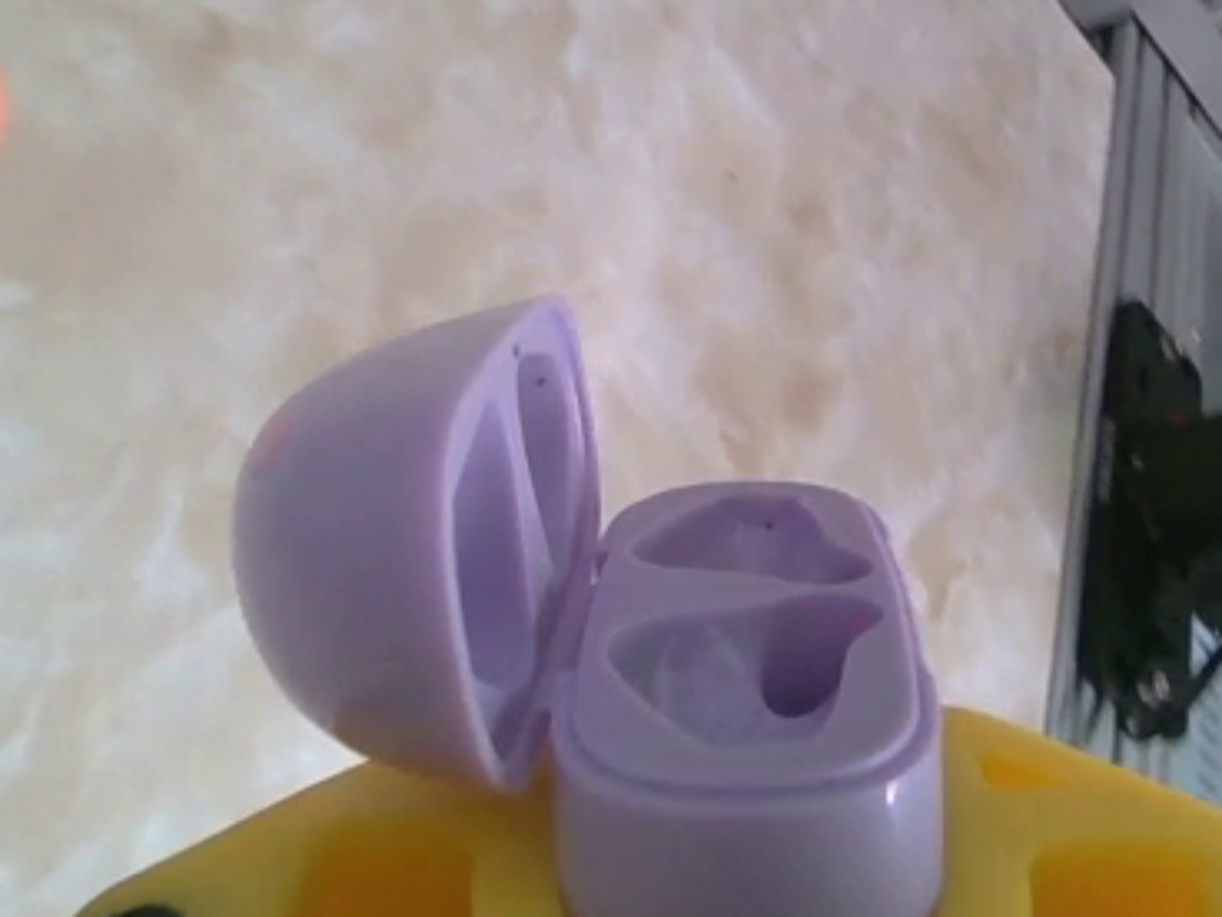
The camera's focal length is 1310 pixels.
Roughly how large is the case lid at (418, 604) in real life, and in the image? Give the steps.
Physical span ≈ 2.5 cm
Endpoints: (418, 333), (418, 772)
Span in the image = 772 - 333 = 439 px
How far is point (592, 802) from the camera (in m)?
0.061
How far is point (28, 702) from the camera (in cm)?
23.7
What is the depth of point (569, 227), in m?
0.376
